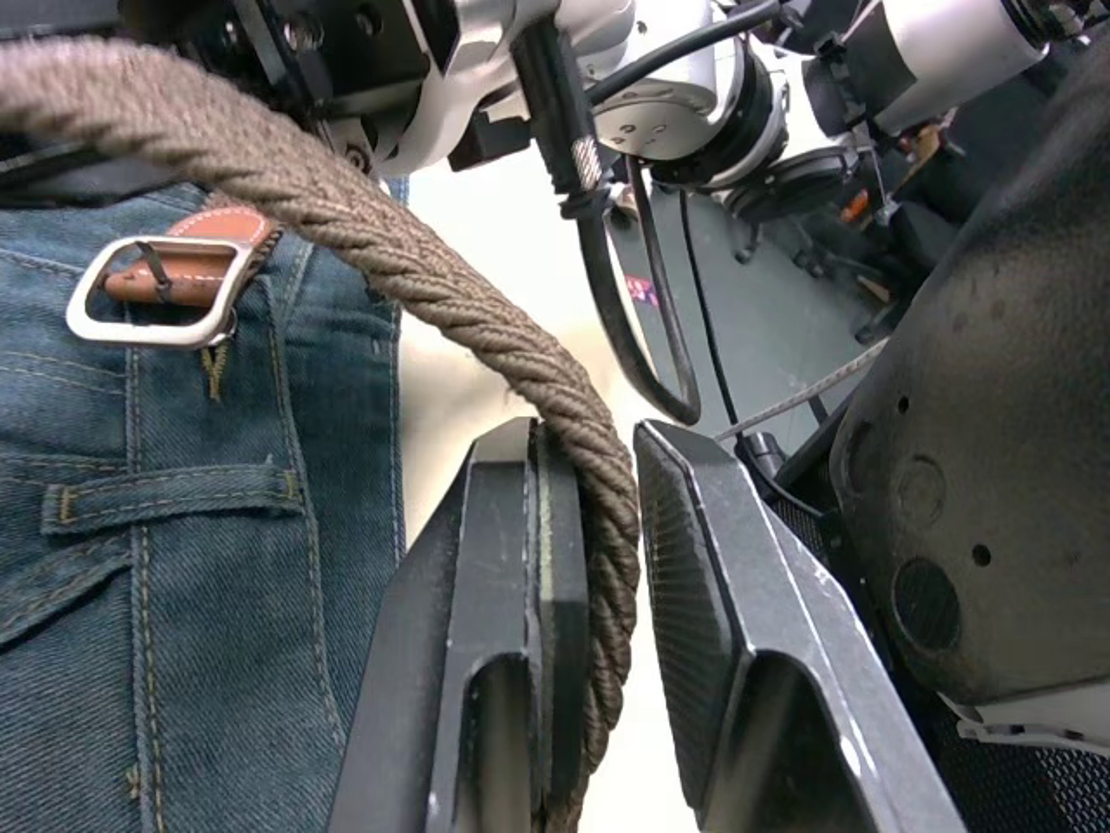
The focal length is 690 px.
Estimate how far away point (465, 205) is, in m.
0.36
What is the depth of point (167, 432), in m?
0.20
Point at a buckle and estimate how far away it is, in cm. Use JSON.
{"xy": [210, 330], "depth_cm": 19.5}
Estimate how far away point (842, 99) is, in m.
0.30
